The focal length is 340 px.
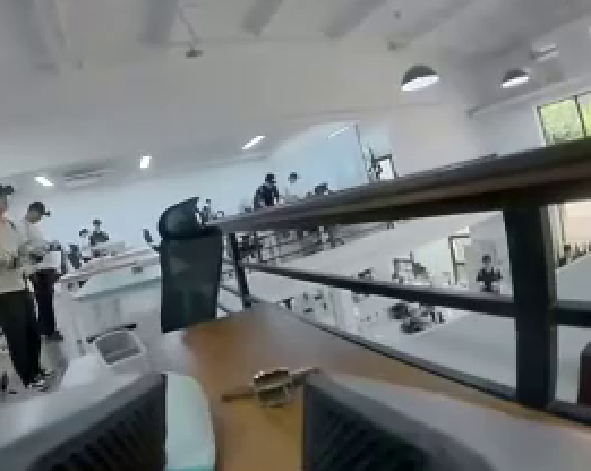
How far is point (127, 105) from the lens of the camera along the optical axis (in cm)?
377.7

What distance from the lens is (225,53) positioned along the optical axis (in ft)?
14.009

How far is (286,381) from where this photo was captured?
0.540 metres

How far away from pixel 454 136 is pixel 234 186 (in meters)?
4.085

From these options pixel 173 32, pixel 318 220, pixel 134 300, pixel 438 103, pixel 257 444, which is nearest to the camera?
pixel 257 444

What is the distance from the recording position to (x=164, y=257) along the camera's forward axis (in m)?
1.558

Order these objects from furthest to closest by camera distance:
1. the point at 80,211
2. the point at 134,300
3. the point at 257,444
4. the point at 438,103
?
the point at 438,103
the point at 80,211
the point at 134,300
the point at 257,444

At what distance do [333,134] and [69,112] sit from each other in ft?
13.562

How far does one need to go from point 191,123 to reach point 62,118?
5.485ft

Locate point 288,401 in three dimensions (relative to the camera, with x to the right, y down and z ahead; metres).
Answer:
(-0.005, 0.260, 0.512)

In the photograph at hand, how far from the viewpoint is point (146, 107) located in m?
3.885

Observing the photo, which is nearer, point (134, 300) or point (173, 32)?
point (134, 300)

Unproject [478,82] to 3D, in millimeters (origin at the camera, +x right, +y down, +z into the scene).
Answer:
(3723, -2914, 6132)

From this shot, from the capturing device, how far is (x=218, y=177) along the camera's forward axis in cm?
513.2

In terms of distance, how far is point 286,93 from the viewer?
469.5cm

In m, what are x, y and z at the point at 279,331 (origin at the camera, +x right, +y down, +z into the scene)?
(-0.035, 0.235, 0.821)

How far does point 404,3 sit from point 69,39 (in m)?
4.521

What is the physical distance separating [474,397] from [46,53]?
4614 millimetres

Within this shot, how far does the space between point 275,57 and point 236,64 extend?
1.996 ft

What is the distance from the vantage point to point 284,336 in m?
0.793

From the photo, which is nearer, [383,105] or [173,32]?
[173,32]

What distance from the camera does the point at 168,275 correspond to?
5.024 ft

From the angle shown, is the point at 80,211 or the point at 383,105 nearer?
the point at 80,211
